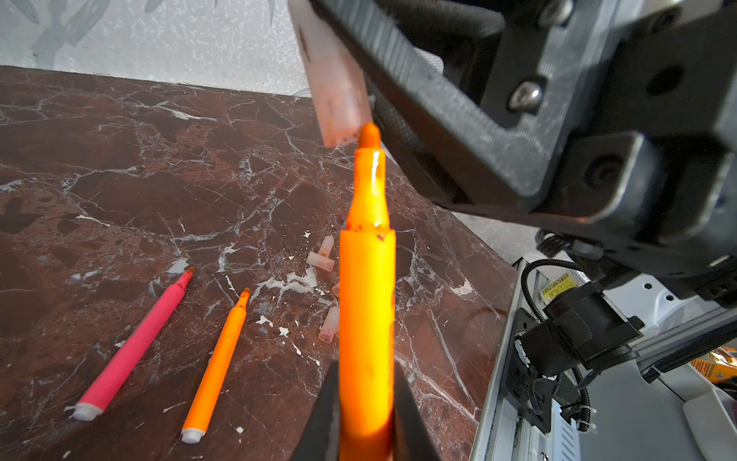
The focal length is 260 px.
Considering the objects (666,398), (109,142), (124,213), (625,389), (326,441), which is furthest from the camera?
(666,398)

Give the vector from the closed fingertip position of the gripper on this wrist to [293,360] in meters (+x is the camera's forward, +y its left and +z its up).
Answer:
(0.161, 0.072, -0.070)

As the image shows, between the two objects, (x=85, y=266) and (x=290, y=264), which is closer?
(x=85, y=266)

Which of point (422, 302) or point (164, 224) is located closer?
point (164, 224)

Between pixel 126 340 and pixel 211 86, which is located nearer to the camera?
pixel 126 340

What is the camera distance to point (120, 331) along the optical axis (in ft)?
0.690

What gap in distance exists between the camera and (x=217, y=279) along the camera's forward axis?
0.900 ft

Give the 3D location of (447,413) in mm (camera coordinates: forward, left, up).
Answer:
(291, -91, -194)

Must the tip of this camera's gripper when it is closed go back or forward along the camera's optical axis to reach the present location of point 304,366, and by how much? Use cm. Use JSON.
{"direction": "forward", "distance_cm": 16.2}

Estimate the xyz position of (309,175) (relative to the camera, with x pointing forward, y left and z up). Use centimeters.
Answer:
(48.3, 10.9, 9.4)

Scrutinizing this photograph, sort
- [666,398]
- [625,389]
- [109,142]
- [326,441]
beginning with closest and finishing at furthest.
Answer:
[326,441]
[109,142]
[625,389]
[666,398]

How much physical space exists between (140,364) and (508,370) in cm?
41.7

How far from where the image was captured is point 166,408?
19.2cm

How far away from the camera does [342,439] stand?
2.46 inches

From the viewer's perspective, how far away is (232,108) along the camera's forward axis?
519 mm

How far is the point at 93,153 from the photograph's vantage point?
308mm

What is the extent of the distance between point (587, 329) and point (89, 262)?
0.532 metres

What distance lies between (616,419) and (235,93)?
35.24 inches

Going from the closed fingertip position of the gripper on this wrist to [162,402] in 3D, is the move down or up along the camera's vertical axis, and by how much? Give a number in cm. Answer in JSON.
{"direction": "down", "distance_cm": 7.0}

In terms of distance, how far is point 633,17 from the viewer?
6.7cm

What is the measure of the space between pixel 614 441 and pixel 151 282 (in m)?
0.624

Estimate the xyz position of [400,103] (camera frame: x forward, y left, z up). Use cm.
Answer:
(7.0, -0.9, 3.2)

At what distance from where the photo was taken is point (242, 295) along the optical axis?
0.266 m

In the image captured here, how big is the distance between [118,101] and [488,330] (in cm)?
65.8

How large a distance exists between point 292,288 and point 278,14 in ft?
1.978

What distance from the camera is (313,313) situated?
0.298 metres

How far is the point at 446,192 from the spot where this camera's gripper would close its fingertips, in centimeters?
7.0
